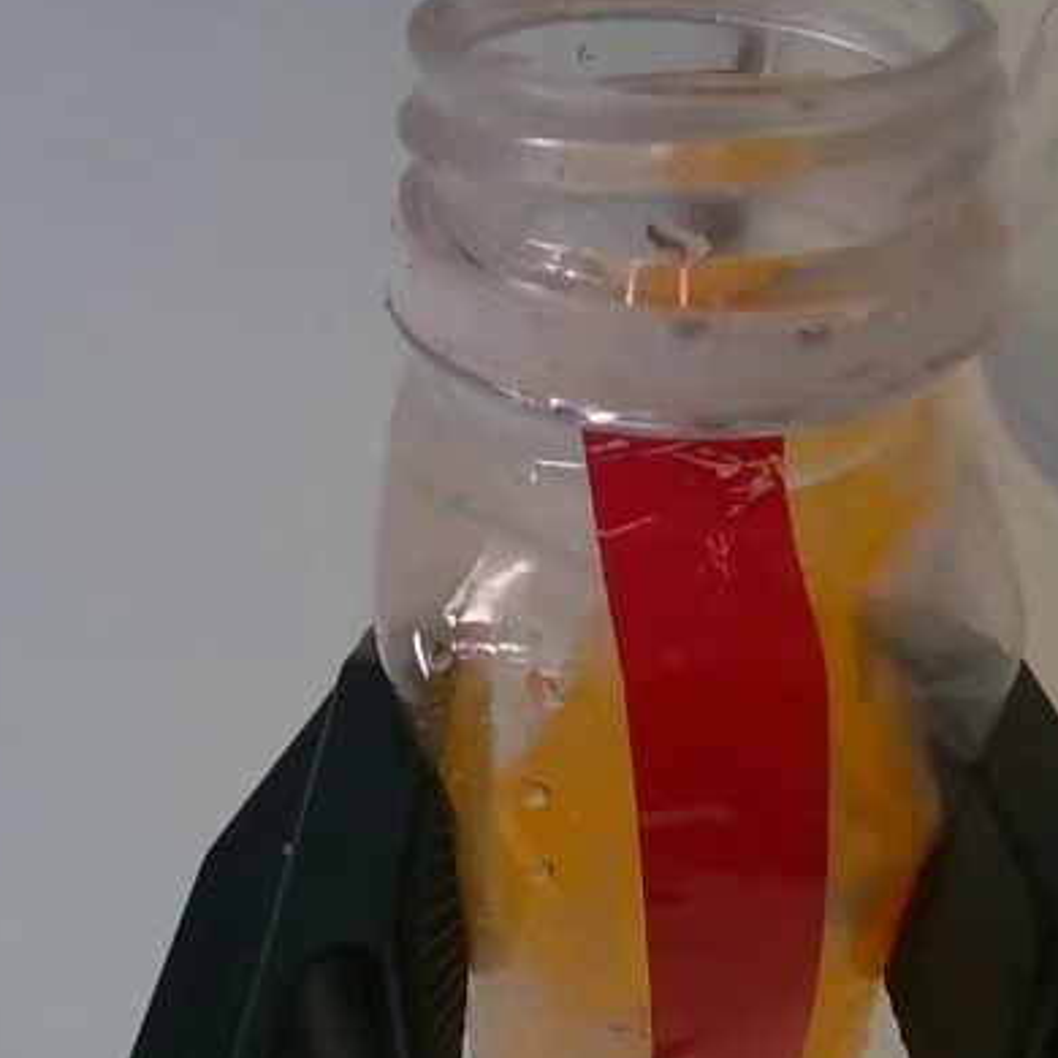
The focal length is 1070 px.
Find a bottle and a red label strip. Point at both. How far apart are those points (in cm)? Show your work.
Bottle: at (701, 617), depth ≈ 6.3 cm
Red label strip: at (701, 562), depth ≈ 6.6 cm
Gap in the image plane ≈ 0.3 cm
Depth gap = 6.6 − 6.3 = 0.3 cm
Distance = √(gap in the image plane² + depth gap²) = √(0.3² + 0.3²) = 0.4 cm
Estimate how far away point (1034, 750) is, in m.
0.067
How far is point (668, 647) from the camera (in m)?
0.062
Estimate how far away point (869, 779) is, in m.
0.064
